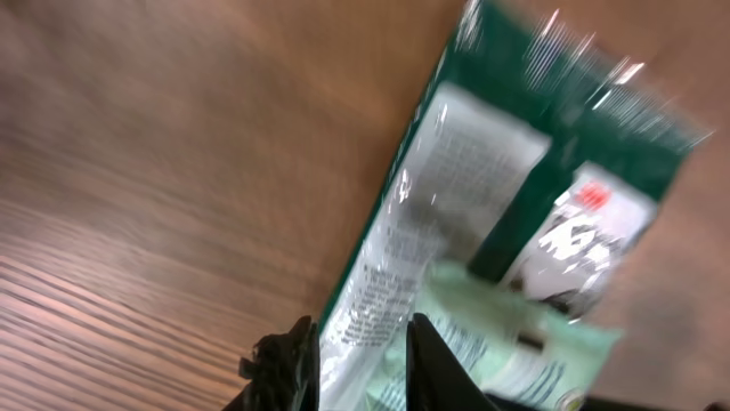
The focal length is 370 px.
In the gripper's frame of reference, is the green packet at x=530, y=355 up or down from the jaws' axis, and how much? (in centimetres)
The gripper should go 5.4 cm down.
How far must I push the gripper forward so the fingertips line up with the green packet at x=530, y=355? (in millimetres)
That'd be 43 mm.
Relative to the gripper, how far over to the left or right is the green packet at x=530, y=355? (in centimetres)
Maybe 7.1 cm to the right.
